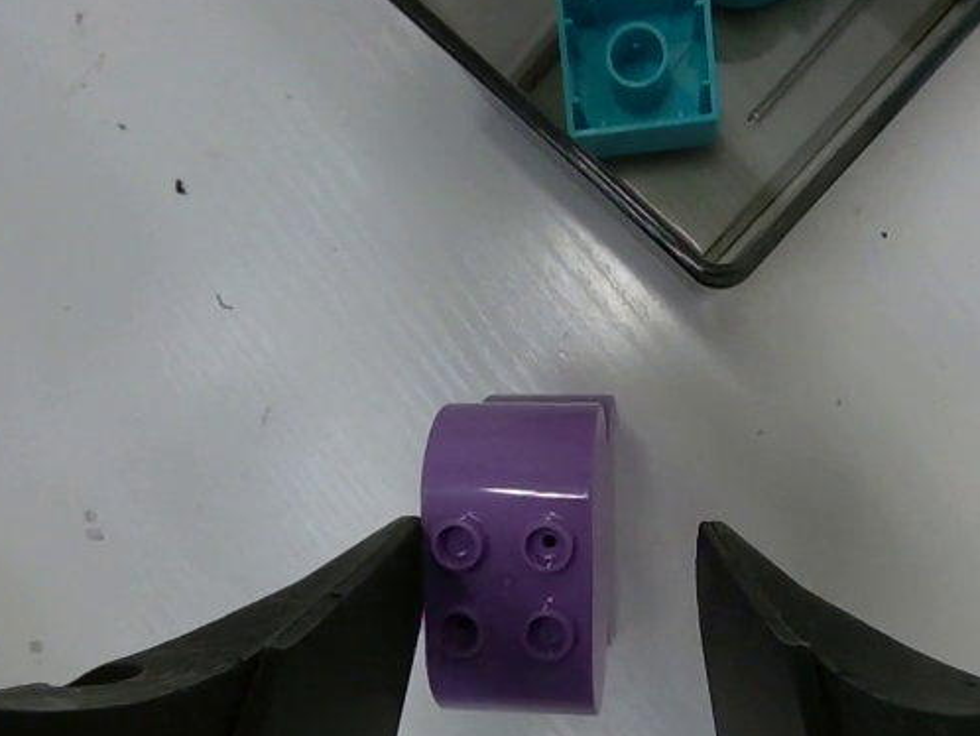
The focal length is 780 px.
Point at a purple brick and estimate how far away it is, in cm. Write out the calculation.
Position in the image: (516, 469)
Edges: (517, 398), (517, 707)
Span in pixels = 707 − 398 = 309 px
True span ≈ 5.9 cm
Distance = focal length × true span / span in pixels = 780 × 5.9 / 309 = 14.9 cm
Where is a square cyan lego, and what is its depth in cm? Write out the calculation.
Position in the image: (634, 32)
Edges: (563, 69), (713, 57)
Span in pixels = √((713 − 563)² + (69 − 57)²) = 150 px
True span ≈ 3.1 cm
Distance = focal length × true span / span in pixels = 780 × 3.1 / 150 = 16.1 cm
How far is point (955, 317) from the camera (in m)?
0.181
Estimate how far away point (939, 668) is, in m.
0.080
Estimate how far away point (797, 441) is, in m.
0.188
